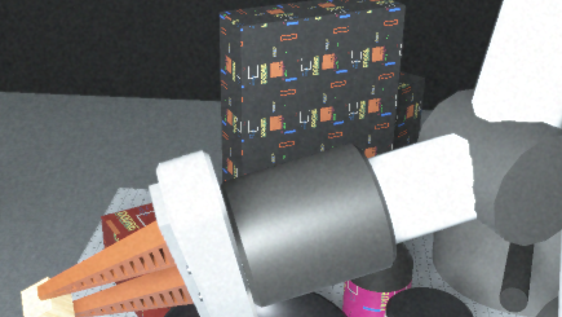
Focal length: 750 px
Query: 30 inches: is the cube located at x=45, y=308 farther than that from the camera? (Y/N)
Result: N
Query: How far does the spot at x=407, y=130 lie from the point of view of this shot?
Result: Around 36 inches
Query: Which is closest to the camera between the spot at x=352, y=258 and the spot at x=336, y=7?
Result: The spot at x=352, y=258
